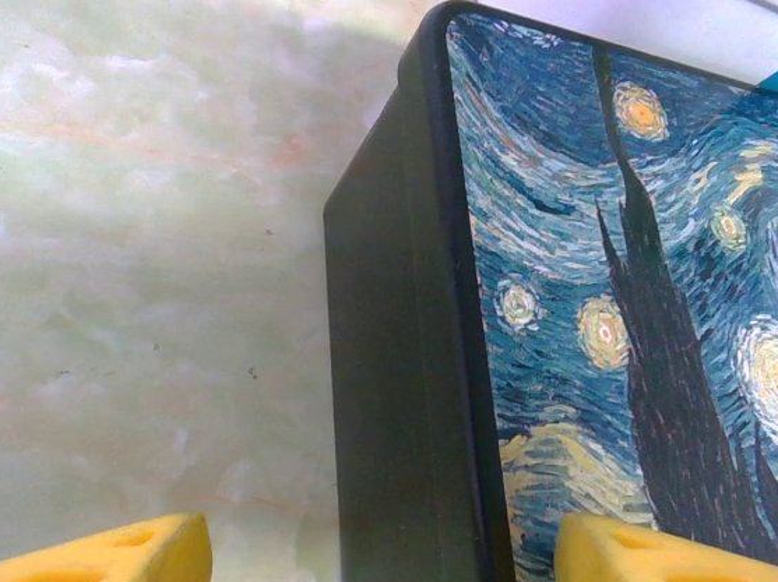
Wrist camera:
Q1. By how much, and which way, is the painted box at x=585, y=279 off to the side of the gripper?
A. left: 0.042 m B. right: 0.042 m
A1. B

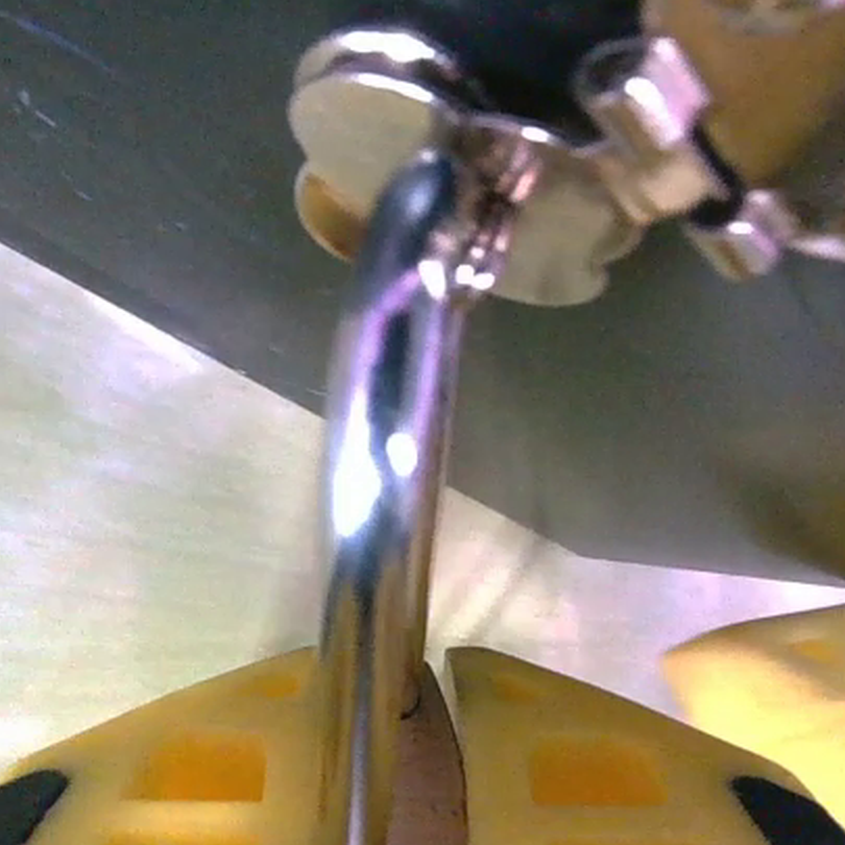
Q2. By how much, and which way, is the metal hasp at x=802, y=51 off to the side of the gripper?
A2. right: 0.019 m

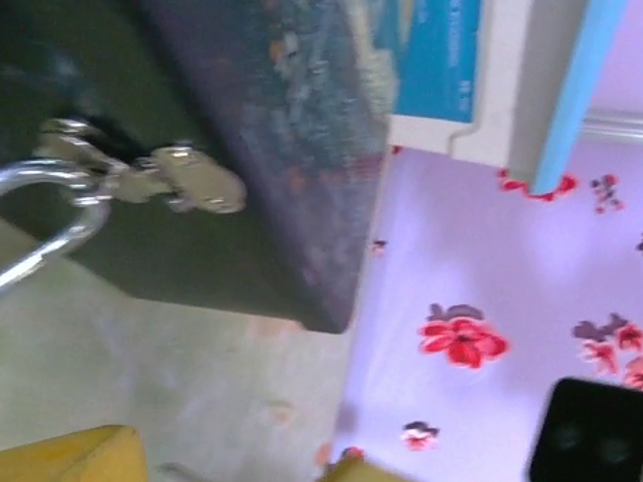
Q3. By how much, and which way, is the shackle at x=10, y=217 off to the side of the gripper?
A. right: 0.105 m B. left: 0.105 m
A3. B

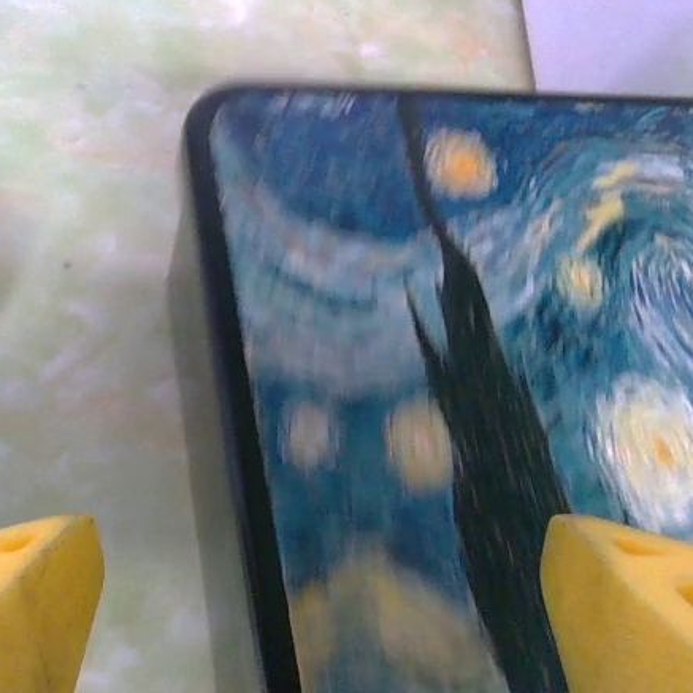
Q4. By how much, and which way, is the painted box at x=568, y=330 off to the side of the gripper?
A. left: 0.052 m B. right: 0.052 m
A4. B

